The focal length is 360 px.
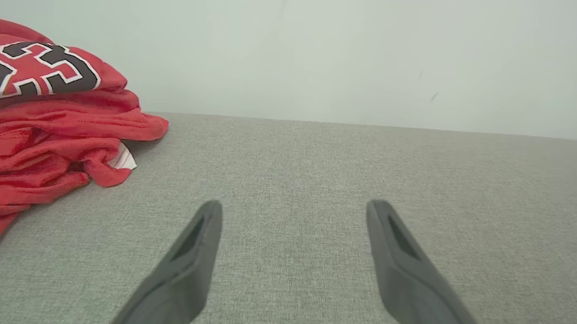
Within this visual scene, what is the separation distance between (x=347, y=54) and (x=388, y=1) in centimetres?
9.8

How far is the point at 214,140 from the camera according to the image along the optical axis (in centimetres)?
39.0

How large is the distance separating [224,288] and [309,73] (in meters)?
0.472

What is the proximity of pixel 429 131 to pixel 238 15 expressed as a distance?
1.136 ft

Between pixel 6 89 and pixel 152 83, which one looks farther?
pixel 152 83

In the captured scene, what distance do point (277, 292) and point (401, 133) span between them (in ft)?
1.000

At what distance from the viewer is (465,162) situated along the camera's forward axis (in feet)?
1.230

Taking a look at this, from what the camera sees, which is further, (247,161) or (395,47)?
(395,47)

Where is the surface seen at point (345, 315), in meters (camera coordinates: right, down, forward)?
(0.034, 0.091, 0.200)

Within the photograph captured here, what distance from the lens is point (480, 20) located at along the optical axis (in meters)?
0.583

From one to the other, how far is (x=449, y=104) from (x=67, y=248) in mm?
616

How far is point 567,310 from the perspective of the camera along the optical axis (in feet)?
0.691

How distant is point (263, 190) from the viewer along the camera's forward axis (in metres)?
0.302

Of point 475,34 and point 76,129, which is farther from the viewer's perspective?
point 475,34

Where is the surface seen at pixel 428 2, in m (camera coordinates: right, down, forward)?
(0.219, -0.247, 0.574)

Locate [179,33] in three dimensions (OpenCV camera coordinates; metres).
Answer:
(-0.175, -0.207, 0.599)

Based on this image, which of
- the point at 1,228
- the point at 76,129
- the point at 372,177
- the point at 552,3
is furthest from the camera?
the point at 552,3

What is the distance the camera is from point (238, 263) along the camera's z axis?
0.229m

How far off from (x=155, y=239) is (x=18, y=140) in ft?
0.426

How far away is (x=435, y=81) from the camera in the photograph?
0.624 meters

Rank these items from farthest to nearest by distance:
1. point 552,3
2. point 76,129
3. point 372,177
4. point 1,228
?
point 552,3 → point 372,177 → point 76,129 → point 1,228

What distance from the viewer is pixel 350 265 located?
232 mm

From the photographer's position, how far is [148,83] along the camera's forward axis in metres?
0.631
